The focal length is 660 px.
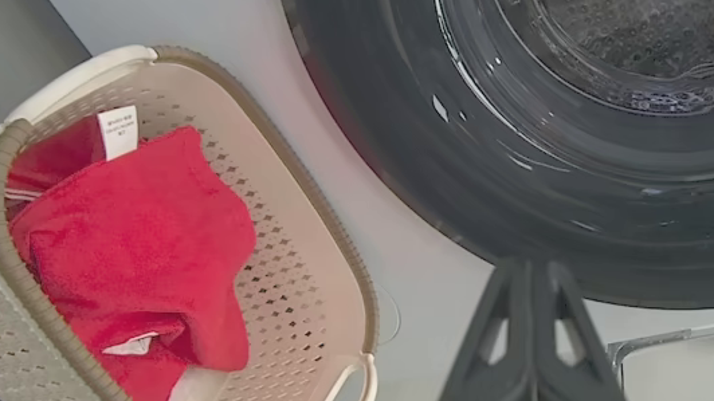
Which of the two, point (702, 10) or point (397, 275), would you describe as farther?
point (397, 275)

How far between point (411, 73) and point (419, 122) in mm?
31

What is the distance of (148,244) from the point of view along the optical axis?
429 millimetres

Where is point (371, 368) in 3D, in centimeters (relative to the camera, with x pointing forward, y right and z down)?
(49.7, 1.2, 12.5)

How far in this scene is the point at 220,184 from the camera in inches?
18.69

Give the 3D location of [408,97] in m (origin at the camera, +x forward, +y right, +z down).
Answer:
(0.415, 0.033, -0.064)

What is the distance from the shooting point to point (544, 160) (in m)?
0.43

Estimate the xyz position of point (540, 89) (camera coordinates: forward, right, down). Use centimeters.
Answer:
(41.7, 11.8, -7.3)

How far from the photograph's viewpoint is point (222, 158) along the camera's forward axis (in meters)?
0.47

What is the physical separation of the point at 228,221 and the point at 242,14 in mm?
138

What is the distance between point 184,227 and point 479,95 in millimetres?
202

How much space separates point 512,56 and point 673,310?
0.647 ft

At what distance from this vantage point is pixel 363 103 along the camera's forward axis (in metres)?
0.41

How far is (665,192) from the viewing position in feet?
1.30

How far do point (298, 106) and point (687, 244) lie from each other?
26.5 centimetres

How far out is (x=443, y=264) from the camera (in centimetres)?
47.1

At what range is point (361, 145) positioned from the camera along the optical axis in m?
0.41

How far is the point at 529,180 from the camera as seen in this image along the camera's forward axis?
1.411ft

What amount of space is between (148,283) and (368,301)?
0.15 meters
